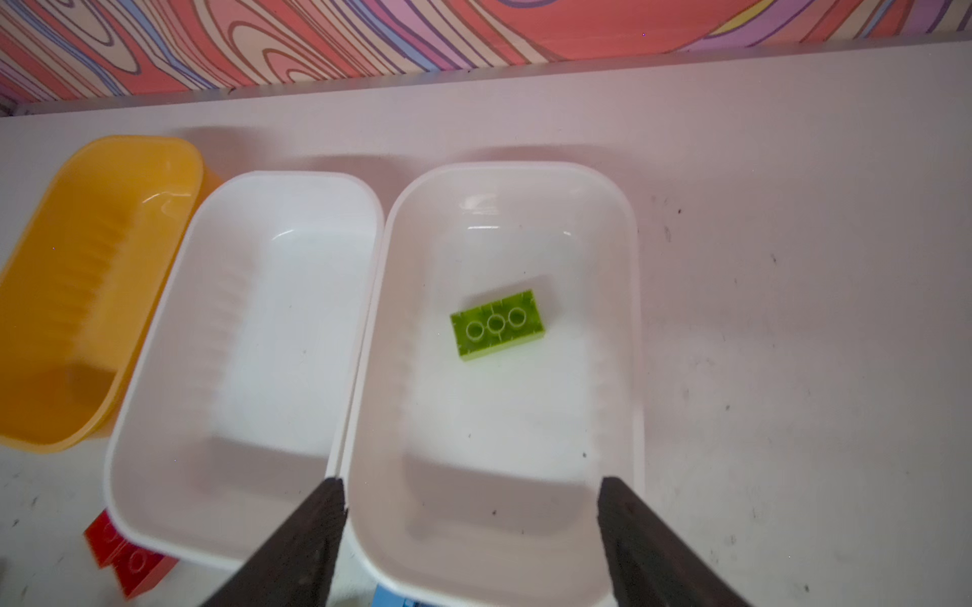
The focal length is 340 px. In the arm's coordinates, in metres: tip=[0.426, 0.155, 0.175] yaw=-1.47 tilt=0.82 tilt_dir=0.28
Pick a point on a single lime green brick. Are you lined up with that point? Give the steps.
Single lime green brick: at (496, 324)
Spot straight below the gripper: (504, 453)
Offset right in the picture ≈ -0.002 m
Offset up in the picture ≈ 0.084 m
Picture right, in the arm's axes = (cos(yaw), sin(yaw)) = (cos(-1.47), sin(-1.47)) = (0.101, -0.995)
Picture up, in the arm's axes = (-sin(yaw), cos(yaw)) = (0.995, 0.101)
Move = offset right × picture right + offset up × picture up = -0.002 × (0.101, -0.995) + 0.084 × (0.995, 0.101) = (0.083, 0.010) m
Target = tip + move = (0.426, 0.155) + (0.083, 0.010) = (0.509, 0.165) m
Distance to move = √(0.083² + 0.010²) = 0.084 m
Lined up (within 0.02 m)? 0.084 ≥ 0.02, so no
